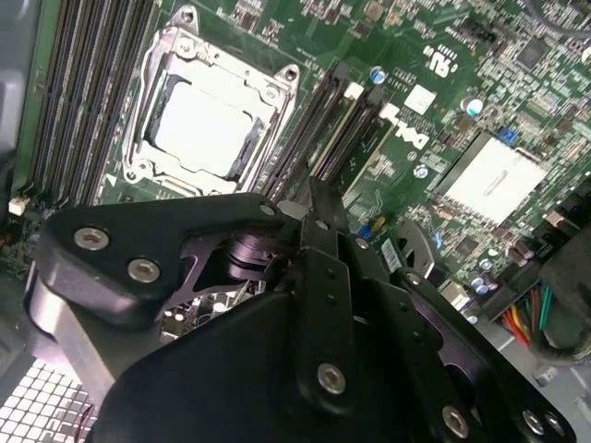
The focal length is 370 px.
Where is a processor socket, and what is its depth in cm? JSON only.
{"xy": [210, 117], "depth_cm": 19.1}
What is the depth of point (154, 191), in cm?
22.0
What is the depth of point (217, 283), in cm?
10.5
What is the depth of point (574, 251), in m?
0.20
